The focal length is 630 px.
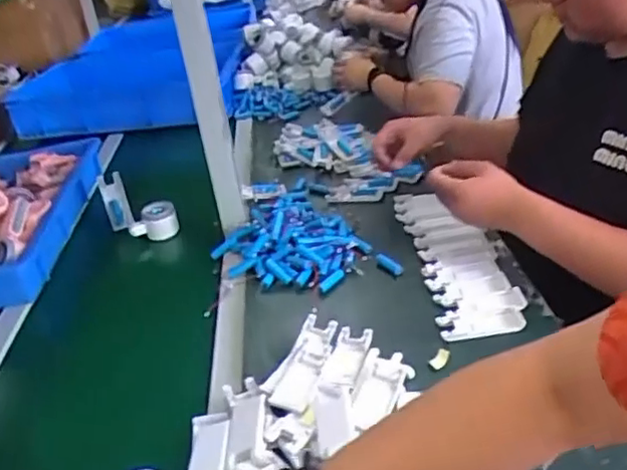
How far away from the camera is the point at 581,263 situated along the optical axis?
0.86 metres

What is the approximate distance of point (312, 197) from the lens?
1.18m

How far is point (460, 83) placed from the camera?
138.7cm

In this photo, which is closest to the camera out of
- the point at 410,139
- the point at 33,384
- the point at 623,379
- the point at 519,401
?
the point at 623,379

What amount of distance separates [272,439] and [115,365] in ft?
2.28

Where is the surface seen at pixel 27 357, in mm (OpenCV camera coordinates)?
(-543, 232, 1198)

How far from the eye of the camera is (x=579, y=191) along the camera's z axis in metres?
0.85

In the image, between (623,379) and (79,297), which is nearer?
(623,379)

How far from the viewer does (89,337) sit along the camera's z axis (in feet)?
3.99

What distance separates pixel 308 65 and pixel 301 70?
28 mm

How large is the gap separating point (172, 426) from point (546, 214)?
2.879 feet

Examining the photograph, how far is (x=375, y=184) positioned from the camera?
117.9 cm

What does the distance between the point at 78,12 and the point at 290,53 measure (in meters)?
1.01

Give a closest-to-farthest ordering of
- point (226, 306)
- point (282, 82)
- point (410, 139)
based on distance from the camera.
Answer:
point (226, 306)
point (410, 139)
point (282, 82)

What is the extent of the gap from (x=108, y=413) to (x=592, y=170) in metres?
1.00

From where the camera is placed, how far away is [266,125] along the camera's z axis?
5.186ft

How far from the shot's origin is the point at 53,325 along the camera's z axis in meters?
1.19

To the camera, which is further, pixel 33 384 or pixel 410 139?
pixel 33 384

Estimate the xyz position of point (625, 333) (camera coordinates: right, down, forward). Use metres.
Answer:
(0.158, 0.050, 0.319)

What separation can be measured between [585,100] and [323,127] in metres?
0.59

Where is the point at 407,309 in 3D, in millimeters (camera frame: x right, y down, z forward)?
(126, 101, 849)

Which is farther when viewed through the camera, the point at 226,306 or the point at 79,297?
the point at 79,297

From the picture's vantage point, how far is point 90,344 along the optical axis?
4.015ft
